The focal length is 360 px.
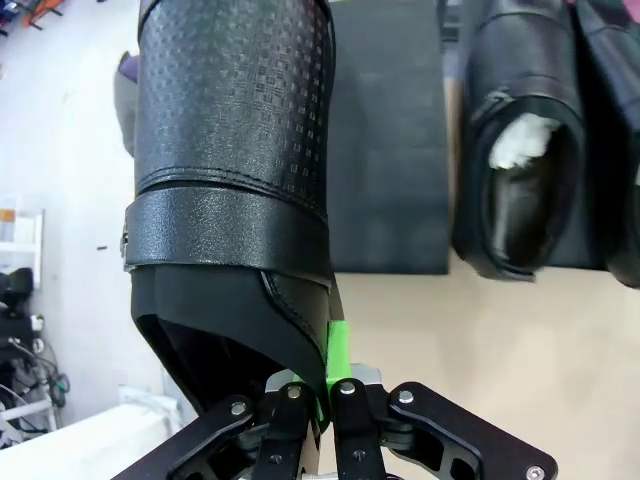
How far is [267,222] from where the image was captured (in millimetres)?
94

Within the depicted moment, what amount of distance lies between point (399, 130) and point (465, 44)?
100mm

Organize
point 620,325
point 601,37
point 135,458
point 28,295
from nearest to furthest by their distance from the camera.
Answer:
1. point 601,37
2. point 620,325
3. point 135,458
4. point 28,295

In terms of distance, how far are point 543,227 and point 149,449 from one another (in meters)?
1.71

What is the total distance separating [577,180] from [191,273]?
229mm

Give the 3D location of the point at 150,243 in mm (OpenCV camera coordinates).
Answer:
(-45, -1, 89)

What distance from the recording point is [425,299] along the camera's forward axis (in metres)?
0.37

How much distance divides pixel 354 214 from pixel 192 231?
0.797ft

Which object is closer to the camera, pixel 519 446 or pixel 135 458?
pixel 519 446

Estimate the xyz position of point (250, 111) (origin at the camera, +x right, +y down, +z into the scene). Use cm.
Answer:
(-1.9, -3.7, 9.4)

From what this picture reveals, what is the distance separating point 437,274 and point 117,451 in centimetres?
148.3

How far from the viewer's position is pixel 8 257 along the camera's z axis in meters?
1.81

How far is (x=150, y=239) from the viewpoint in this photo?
0.09m

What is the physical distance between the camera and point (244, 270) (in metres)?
0.09

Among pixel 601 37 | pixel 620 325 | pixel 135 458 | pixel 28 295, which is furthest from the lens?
pixel 28 295

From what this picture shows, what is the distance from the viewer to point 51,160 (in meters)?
1.81

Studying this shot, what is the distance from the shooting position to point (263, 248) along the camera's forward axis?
9.3cm

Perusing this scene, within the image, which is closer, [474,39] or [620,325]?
[474,39]

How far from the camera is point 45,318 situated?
1.79 m

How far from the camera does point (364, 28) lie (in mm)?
281

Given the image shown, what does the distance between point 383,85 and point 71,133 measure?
2.23 m

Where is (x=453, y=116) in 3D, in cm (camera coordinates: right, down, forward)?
(11.7, -11.5, 29.3)
